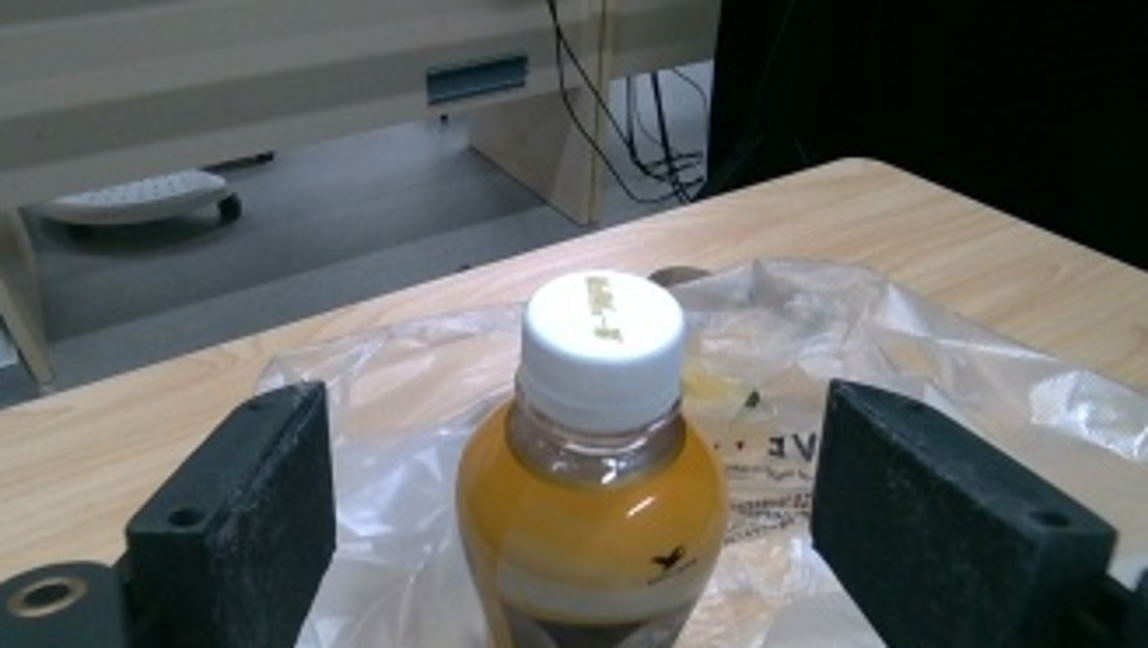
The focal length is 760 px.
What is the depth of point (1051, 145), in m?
1.171
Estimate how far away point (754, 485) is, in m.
0.312
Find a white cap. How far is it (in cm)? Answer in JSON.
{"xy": [603, 320], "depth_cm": 13.6}
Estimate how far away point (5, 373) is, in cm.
132.8
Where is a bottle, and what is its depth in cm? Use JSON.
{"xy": [589, 467], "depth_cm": 14.3}
